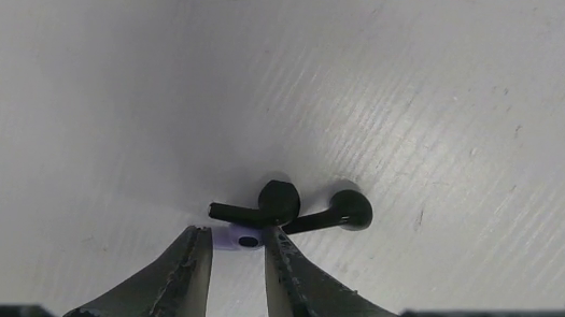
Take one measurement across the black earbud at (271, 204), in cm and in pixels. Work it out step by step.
True size ≈ 2.7 cm
Edges: (227, 222), (298, 195)
Size in the image = √((298 − 227)² + (222 − 195)²) = 76 px
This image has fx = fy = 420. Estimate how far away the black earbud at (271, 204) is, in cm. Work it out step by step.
Distance from the camera = focal length × true size ÷ size in the image = 420 × 2.7 ÷ 76 = 14.9 cm
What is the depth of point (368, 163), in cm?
14.9
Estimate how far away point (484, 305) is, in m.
0.17
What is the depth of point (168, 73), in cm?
14.1
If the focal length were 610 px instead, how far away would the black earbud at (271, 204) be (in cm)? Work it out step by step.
Distance from the camera = focal length × true size ÷ size in the image = 610 × 2.7 ÷ 76 = 21.7 cm
